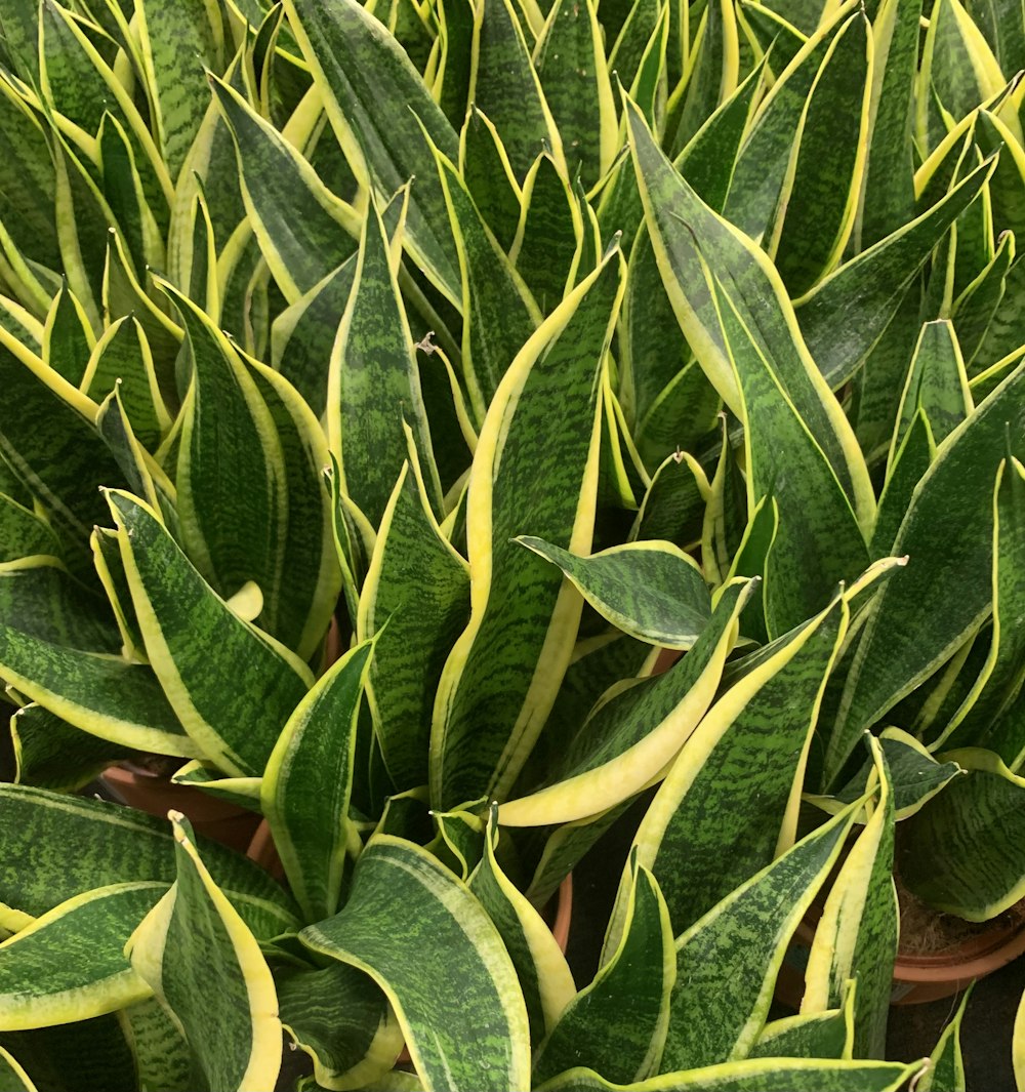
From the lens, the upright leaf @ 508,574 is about 77.3 cm away.
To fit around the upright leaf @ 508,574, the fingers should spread 5.3 cm.
